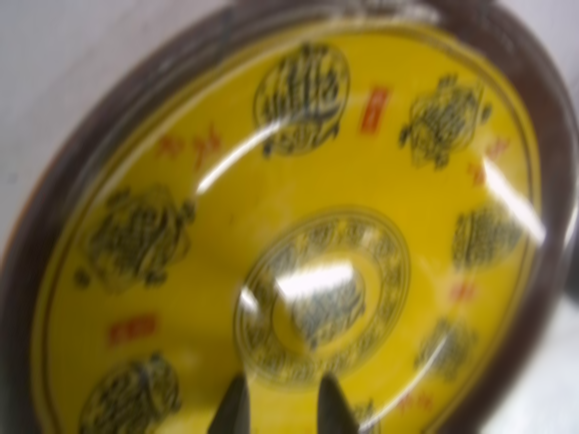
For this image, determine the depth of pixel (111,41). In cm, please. 7.2 cm
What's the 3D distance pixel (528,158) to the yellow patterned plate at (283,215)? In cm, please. 7.7 cm
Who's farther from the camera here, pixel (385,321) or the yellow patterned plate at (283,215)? pixel (385,321)
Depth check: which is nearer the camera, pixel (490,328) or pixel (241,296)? pixel (241,296)
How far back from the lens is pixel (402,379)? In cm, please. 12.0 cm
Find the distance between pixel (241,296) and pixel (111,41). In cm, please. 6.1 cm
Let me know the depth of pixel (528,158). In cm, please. 10.3 cm
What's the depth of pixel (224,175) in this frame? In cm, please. 7.5 cm
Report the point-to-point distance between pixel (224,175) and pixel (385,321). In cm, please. 6.8 cm
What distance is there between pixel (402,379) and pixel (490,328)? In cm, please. 3.6 cm
